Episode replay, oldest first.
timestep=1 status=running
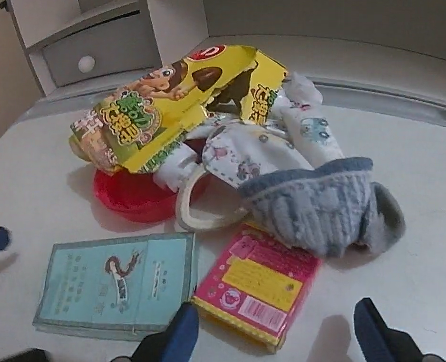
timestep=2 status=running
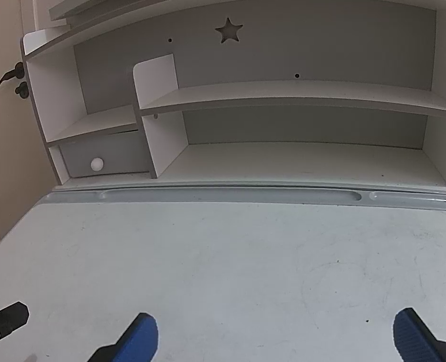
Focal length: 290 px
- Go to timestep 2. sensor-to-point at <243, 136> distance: 57.2 centimeters
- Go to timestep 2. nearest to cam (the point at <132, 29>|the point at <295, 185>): The point at <295, 185>
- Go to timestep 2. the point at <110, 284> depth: 29.4 centimeters
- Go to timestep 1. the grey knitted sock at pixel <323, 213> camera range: 11.9 centimeters
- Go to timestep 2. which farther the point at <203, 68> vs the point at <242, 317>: The point at <203, 68>
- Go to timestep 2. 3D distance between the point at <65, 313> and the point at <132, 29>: 51.4 centimeters
